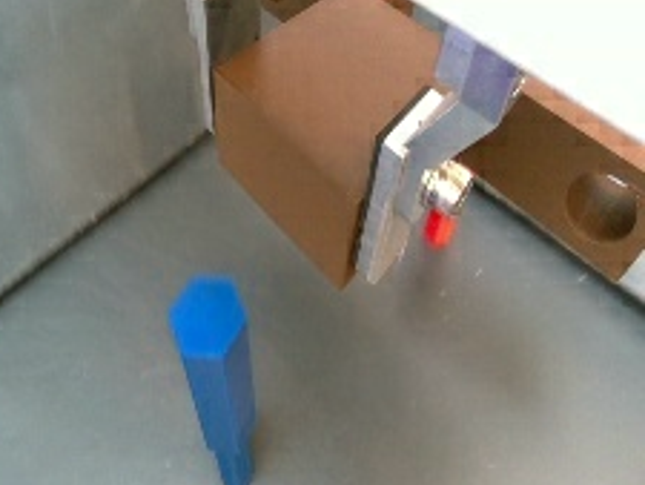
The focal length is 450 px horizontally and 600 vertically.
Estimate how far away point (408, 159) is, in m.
0.109
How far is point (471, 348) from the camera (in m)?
0.234
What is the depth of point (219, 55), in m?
0.155
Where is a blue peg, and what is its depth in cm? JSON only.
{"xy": [219, 388], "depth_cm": 13.4}
